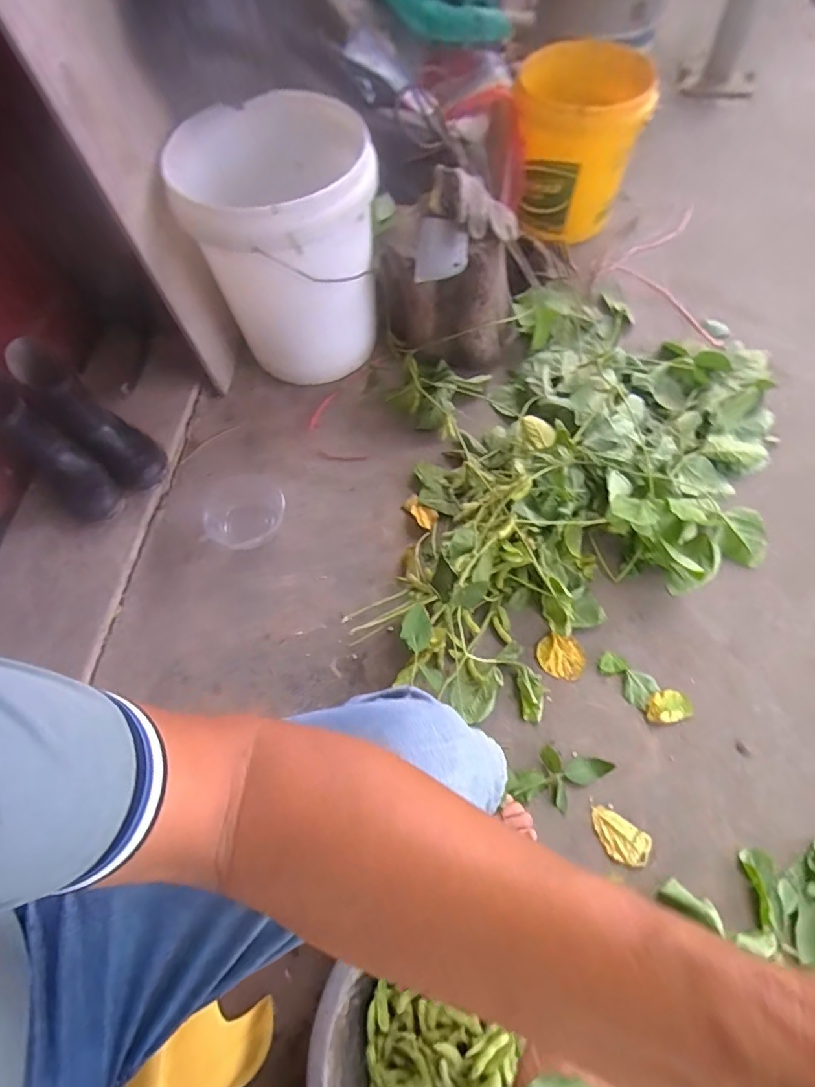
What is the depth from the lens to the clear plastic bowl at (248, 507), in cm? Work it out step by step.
Edge pixels: (202, 512), (285, 512)
True span across the line of sight ≈ 14.8 cm
Span in pixels = 285 − 202 = 83 px
Focal length ≈ 510 px
Distance = focal length × true span ÷ span in pixels = 510 × 14.8 ÷ 83 = 90.9 cm
